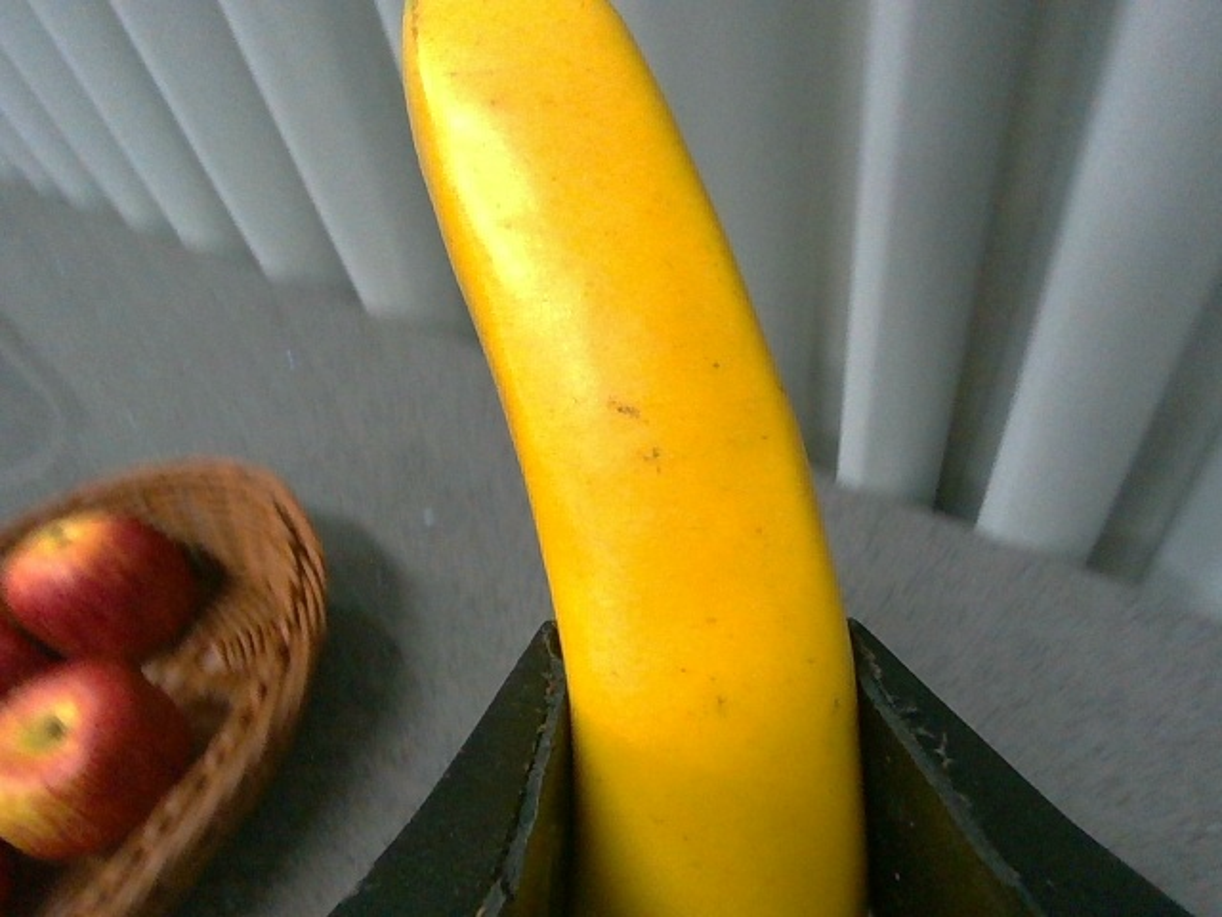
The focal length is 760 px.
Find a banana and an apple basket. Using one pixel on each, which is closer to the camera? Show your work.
Banana: at (650, 497), depth: about 7.6 cm
Apple basket: at (231, 633), depth: about 38.4 cm
Depths: 7.6 < 38.4
Closer to the camera: banana
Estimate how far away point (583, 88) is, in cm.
8.6
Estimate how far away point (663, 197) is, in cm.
8.5
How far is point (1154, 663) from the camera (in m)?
0.307
